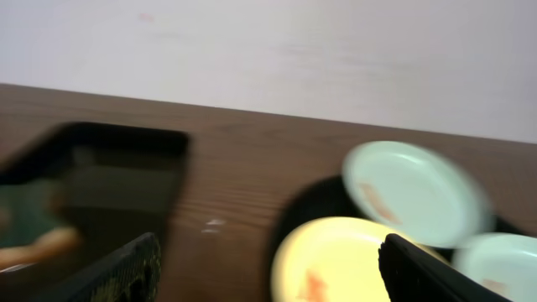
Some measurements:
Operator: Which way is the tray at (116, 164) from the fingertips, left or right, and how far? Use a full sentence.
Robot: Lining my fingers up with the tray at (116, 164) takes a sideways move of 0.221 m to the left.
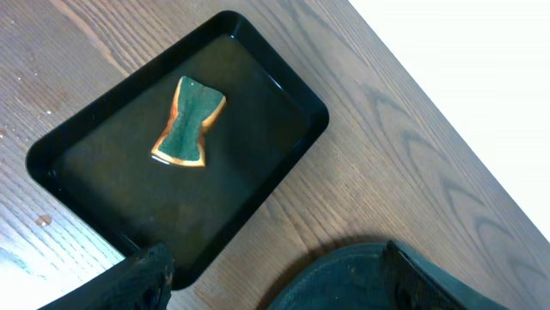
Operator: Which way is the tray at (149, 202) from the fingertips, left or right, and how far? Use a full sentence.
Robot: Lining my fingers up with the tray at (149, 202) takes a sideways move of 0.135 m to the left.
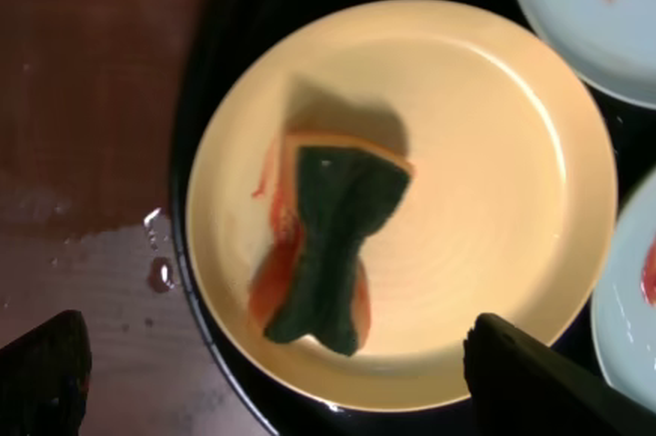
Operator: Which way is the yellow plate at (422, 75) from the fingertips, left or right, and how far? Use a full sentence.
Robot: Lining my fingers up with the yellow plate at (422, 75) takes a sideways move of 0.063 m to the right.
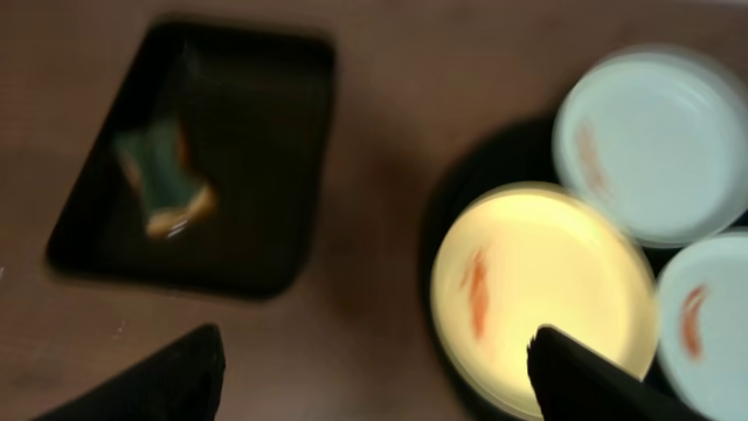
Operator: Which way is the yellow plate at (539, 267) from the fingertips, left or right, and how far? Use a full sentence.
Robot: Lining my fingers up with the yellow plate at (539, 267) takes a sideways move of 0.144 m to the right.
